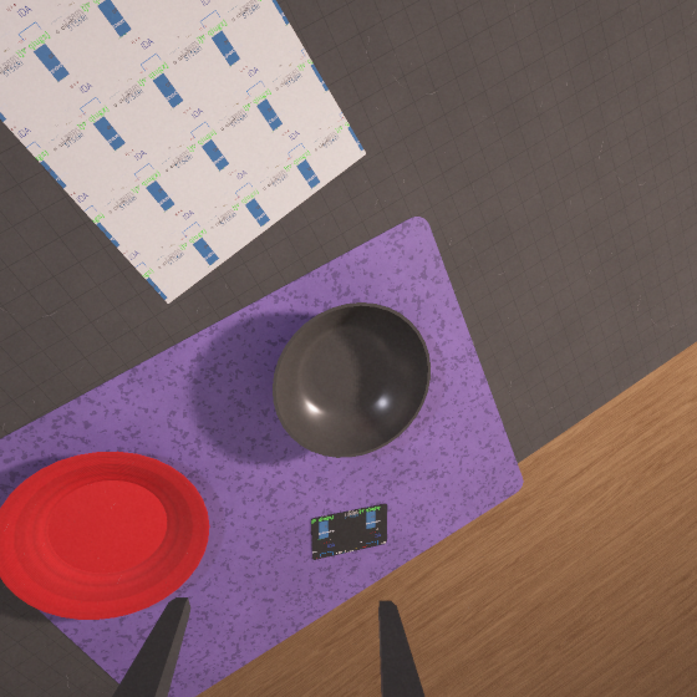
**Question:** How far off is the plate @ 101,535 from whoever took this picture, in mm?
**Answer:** 454 millimetres

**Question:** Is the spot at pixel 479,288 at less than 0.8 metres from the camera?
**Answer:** yes

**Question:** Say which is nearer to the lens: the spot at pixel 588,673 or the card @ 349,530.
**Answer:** the card @ 349,530

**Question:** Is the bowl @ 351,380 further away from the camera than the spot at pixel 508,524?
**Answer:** no

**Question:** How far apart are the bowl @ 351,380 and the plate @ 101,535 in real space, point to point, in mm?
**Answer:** 270 millimetres

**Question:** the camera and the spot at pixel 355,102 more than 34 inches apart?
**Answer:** no

